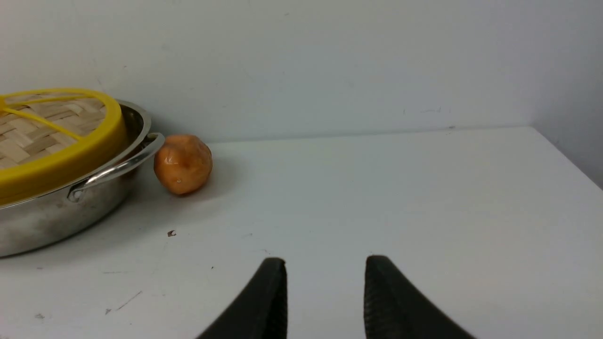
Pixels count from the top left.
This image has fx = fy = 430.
- Compare the pot located at (57,216) with the spot at (188,102): which one is closer to the camera?
[A] the spot at (188,102)
[B] the pot located at (57,216)
- B
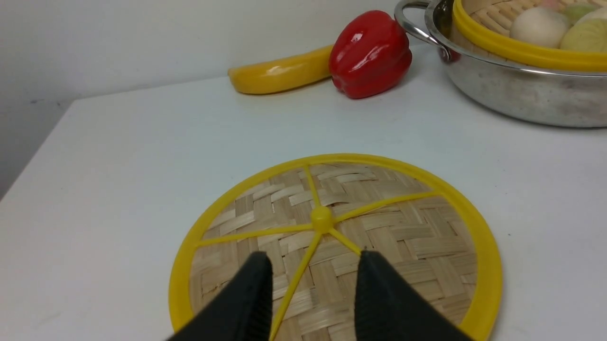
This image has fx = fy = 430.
- Compare the lid located at (407,237) with the pot wall located at (522,102): which one is closer to the camera?
[A] the lid
[B] the pot wall
- A
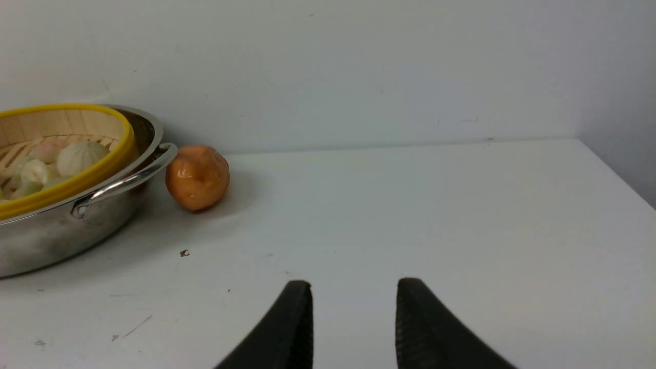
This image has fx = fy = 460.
- Compare the spot at (88,183) with the spot at (326,21): which one is closer to the camera?
[A] the spot at (88,183)
[B] the spot at (326,21)
- A
